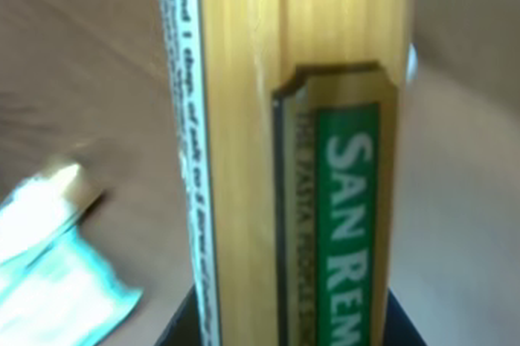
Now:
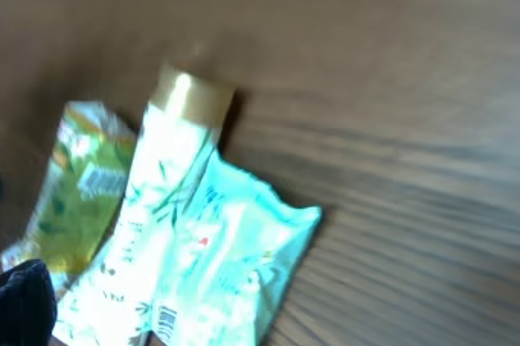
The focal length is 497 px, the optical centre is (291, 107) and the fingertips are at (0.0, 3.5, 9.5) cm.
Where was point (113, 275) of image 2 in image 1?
out of view
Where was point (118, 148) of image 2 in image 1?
out of view
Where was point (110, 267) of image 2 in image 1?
out of view
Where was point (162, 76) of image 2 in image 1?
[51, 160]
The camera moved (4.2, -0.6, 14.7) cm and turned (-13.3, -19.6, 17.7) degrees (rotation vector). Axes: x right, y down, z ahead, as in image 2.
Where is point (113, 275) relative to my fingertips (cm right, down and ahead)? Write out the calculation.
In image 1: out of view, so can't triangulate
Depth by eye ≈ 29.7 cm
Right of the camera = (x − centre x) × depth ÷ focal length = (113 − 291) × 29.7 ÷ 497 = -10.6 cm
Down from the camera = (y − centre y) × depth ÷ focal length = (275 − 107) × 29.7 ÷ 497 = 10.0 cm
From the fingertips = (right, down, depth) − fingertips = (-10.6, 10.0, 29.7) − (0.0, 3.5, 9.5) = (-10.6, 6.5, 20.2) cm
If I closed now, would that point be between the fingertips? no
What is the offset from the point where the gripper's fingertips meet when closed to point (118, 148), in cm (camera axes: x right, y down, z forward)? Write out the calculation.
In image 1: out of view, so can't triangulate
Depth by eye ≈ 33.4 cm
Right of the camera = (x − centre x) × depth ÷ focal length = (118 − 291) × 33.4 ÷ 497 = -11.6 cm
Down from the camera = (y − centre y) × depth ÷ focal length = (148 − 107) × 33.4 ÷ 497 = 2.8 cm
From the fingertips = (right, down, depth) − fingertips = (-11.6, 2.8, 33.4) − (0.0, 3.5, 9.5) = (-11.6, -0.7, 23.9) cm
If I closed now, would that point be between the fingertips? no
